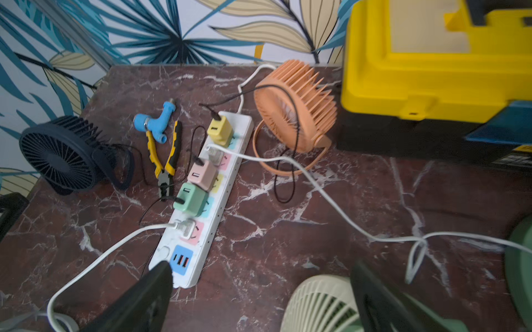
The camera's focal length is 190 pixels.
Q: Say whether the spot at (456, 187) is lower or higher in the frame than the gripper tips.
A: Higher.
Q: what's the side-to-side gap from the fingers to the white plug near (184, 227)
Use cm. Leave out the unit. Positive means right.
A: -12.3
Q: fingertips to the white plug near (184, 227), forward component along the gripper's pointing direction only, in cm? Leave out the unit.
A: 15.8
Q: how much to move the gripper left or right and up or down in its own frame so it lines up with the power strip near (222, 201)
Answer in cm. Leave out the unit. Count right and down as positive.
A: [-7.2, 11.5]
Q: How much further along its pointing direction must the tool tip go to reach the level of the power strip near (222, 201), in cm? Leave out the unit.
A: 20.4
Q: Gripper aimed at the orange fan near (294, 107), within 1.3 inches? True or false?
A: False.
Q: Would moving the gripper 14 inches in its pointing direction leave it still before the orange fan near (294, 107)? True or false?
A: False.
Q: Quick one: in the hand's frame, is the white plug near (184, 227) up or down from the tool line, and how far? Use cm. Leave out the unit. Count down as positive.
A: 12.8
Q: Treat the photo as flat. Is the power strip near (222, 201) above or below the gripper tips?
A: Above.
